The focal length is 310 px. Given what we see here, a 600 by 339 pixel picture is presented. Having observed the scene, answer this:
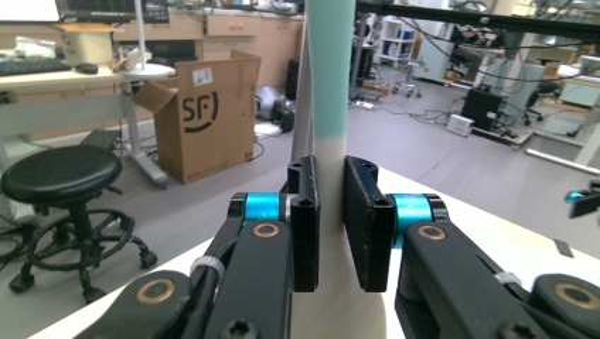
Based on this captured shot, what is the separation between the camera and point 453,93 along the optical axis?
4486 millimetres

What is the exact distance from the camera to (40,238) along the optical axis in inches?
44.74

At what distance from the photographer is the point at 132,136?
1.86m

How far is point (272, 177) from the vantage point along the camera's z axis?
190.0 cm

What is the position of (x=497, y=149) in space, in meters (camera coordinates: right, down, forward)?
(1.744, -0.183, 2.700)

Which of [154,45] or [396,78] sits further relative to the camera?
[396,78]

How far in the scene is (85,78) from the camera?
1.21 metres

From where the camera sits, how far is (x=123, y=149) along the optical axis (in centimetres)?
202.9

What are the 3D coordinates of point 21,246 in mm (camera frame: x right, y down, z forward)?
(-1115, 309, 1222)

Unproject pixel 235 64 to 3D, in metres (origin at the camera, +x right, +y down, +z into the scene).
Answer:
(-0.355, -0.580, 1.686)

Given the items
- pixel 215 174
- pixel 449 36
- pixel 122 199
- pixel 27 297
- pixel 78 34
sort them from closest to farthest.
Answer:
pixel 27 297
pixel 78 34
pixel 122 199
pixel 215 174
pixel 449 36

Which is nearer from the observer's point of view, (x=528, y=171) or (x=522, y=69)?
(x=528, y=171)

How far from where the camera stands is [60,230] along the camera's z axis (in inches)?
46.53

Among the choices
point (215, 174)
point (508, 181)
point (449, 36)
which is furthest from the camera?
point (449, 36)

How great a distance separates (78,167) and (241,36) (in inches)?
93.65

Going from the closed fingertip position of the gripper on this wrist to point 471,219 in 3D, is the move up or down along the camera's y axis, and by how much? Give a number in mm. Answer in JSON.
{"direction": "down", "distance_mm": 92}

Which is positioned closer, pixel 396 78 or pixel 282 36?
pixel 282 36

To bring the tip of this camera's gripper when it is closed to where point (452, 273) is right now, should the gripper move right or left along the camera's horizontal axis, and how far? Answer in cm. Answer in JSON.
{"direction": "right", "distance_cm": 1.8}

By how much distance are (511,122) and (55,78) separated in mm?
3444

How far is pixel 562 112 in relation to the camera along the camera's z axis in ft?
11.78

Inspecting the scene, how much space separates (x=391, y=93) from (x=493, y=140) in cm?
156.7

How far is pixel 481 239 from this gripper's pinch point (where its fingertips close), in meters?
0.55

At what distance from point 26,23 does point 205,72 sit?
73.2 centimetres

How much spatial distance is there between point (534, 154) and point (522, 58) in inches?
35.92

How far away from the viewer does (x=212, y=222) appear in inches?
58.04

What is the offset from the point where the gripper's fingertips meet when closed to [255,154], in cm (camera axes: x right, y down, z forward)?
(-32.2, -11.2, 203.6)

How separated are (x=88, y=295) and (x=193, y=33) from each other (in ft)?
7.52
